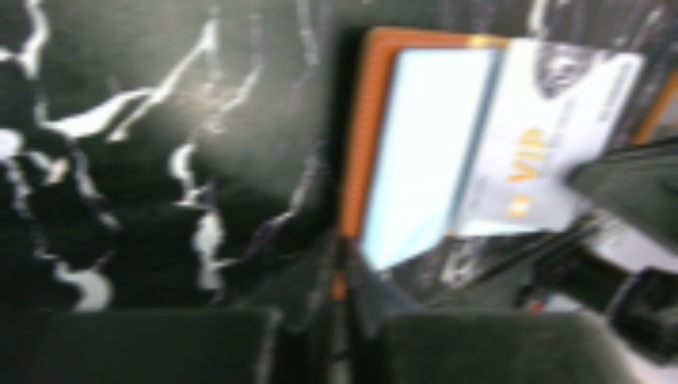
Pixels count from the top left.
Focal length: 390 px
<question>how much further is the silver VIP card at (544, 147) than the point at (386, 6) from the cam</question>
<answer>about 0.046 m</answer>
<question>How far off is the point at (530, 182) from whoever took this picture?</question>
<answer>about 0.178 m</answer>
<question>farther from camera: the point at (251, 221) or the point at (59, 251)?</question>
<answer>the point at (251, 221)</answer>
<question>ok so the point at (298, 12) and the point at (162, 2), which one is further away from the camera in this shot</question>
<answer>the point at (298, 12)</answer>
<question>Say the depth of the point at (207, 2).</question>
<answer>about 0.090 m</answer>
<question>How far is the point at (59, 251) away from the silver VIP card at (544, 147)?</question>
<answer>about 0.180 m</answer>
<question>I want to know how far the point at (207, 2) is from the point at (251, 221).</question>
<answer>about 0.065 m</answer>
